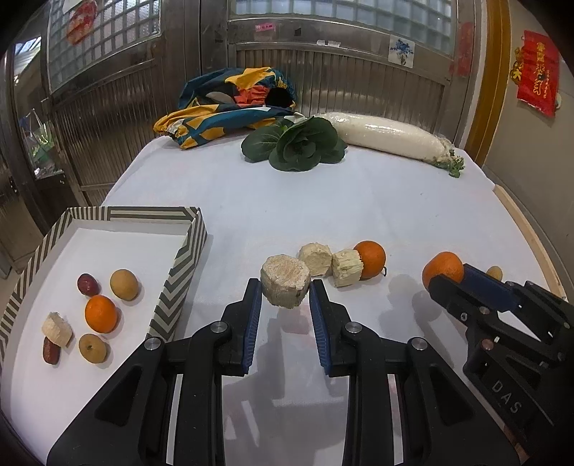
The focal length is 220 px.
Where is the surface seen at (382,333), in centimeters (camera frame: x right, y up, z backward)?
(7.6, -7.7, -14.6)

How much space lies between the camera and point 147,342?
0.209ft

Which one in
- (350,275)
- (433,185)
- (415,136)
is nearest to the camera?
(350,275)

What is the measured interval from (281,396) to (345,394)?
4.3 centimetres

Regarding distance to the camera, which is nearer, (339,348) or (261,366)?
(339,348)

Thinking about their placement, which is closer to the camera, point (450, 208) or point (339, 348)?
point (339, 348)

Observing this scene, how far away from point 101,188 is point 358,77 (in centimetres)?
106.4

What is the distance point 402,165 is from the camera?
35.3 cm

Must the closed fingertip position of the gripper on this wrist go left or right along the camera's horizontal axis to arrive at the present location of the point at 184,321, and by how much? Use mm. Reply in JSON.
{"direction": "left", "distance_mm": 77}

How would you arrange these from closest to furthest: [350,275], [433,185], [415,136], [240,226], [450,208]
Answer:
[350,275]
[240,226]
[450,208]
[433,185]
[415,136]

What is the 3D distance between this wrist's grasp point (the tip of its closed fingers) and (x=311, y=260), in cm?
5.2

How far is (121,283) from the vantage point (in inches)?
5.51

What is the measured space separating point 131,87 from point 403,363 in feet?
2.665

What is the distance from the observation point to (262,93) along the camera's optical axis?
41.8cm

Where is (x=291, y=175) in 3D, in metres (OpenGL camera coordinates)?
(0.010, 0.082, -0.301)

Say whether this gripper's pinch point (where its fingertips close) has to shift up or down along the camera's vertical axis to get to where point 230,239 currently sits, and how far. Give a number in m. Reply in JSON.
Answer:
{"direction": "up", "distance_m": 0.030}

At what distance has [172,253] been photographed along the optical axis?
0.636 feet

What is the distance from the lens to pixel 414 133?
0.348 metres

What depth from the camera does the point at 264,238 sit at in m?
0.216

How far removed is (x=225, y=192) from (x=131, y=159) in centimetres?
64.5

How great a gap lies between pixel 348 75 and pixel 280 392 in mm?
645

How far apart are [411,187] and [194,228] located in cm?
30.8

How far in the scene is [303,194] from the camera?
0.884 ft

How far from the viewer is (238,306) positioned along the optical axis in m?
0.093

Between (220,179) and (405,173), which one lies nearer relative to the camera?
(220,179)

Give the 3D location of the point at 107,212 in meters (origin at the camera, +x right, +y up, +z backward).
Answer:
(-0.206, 0.025, -0.196)

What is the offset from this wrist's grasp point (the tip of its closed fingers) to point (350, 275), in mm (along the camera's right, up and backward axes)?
(51, 3, -31)
